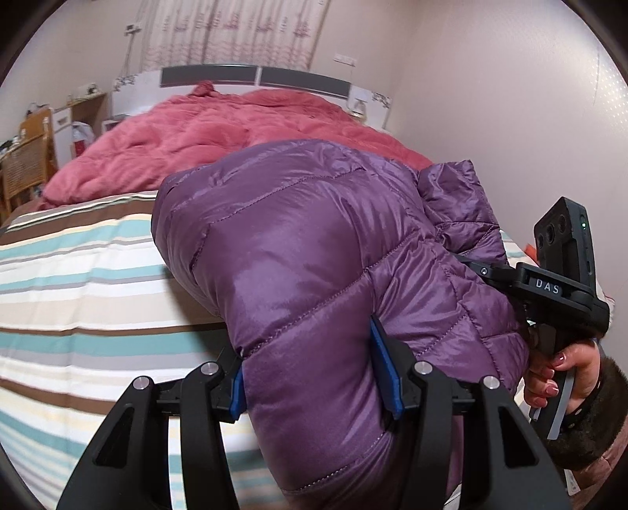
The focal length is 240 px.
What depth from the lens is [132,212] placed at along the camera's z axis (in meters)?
0.383

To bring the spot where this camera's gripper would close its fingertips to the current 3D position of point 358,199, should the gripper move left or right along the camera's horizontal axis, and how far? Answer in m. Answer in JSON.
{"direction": "right", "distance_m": 0.027}

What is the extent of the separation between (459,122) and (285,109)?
139.0cm

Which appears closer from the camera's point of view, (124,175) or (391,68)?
(124,175)

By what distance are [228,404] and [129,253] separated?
39.5 cm

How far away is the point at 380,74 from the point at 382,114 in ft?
1.640

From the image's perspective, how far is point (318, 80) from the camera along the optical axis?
6.111 feet

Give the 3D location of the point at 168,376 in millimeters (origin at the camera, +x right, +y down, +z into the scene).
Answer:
(-170, 130, 220)

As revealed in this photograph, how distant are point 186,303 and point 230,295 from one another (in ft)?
0.765

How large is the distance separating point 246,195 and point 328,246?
62 mm

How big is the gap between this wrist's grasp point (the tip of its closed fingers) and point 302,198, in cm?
7.2

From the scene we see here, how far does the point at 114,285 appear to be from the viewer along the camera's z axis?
27.7cm

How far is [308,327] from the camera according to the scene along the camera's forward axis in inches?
3.67

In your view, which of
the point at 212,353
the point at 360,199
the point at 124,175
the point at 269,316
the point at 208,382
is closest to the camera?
the point at 208,382

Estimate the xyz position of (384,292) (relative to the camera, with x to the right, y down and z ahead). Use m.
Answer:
(0.037, 0.015, 0.126)

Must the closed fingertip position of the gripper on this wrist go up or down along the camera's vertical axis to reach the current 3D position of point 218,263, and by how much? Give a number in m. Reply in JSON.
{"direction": "up", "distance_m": 0.035}

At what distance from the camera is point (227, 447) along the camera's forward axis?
0.560 feet

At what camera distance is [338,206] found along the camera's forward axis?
0.438 ft

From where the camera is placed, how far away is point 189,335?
0.851 ft

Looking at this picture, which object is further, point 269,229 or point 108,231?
point 108,231

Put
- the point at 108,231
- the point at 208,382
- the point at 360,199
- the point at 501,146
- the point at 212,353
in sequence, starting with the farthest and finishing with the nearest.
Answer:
the point at 501,146 > the point at 108,231 > the point at 212,353 > the point at 360,199 > the point at 208,382

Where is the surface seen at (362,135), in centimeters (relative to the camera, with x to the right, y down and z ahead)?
(26.5, -71.3, 118.5)

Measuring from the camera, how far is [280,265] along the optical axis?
10.5 cm

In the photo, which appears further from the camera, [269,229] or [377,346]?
[269,229]

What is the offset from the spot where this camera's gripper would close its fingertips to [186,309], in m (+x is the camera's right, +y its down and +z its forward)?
(-0.168, 0.025, 0.150)

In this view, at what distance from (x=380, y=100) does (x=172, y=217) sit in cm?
281.7

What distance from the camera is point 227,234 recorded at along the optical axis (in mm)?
117
